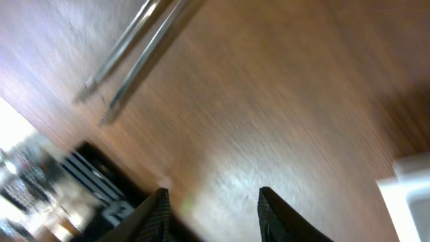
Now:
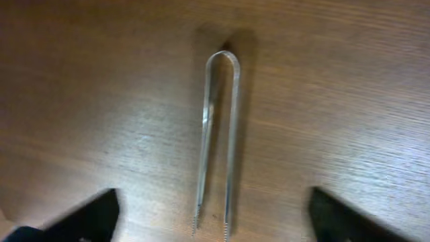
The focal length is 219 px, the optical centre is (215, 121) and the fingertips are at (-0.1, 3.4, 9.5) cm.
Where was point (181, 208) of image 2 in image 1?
[77, 73]
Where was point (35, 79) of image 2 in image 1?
out of view
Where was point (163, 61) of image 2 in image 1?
out of view
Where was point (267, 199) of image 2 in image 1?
[154, 109]
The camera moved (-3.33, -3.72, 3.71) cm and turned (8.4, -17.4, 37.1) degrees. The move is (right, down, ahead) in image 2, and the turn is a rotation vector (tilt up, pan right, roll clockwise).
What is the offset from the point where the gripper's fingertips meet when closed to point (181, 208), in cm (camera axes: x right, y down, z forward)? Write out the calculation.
In image 1: (77, 73)
Lens distortion: small
Corrected for the turn = (77, 73) rotated by (-8.4, 17.4, -37.1) degrees = (162, 170)
Parallax in y = 170 − 208 = -38 px
Pixels from centre = 170 − 121 = 49 px
Depth = (focal length × move down − pixels from centre × move ahead) / parallax = (219 × (-3.72) − 49 × 3.71) / (-38) = (-814.68 − 181.79) / (-38) = -996.47 / (-38) = 26.2 cm
Right of the camera = (x − centre x) × depth / focal length = (181 − 215) × 26.2 / 219 = -4.1 cm
Down from the camera = (y − centre y) × depth / focal length = (208 − 121) × 26.2 / 219 = 10.4 cm
Offset = (right, down, depth) − fingertips = (-4.1, 10.4, 26.2) − (-0.1, 3.4, 9.5) = (-4.0, 7.0, 16.7) cm
Would closing now pinch that exact spot? no
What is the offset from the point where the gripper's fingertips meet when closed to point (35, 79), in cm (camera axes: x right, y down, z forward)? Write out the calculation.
In image 1: out of view, so can't triangulate
Depth by eye ≈ 21.2 cm
Right of the camera ≈ -17.7 cm
Down from the camera ≈ -4.1 cm
Offset = (right, down, depth) − fingertips = (-17.7, -4.1, 21.2) − (-0.1, 3.4, 9.5) = (-17.6, -7.5, 11.7) cm
Would closing now pinch that exact spot? no
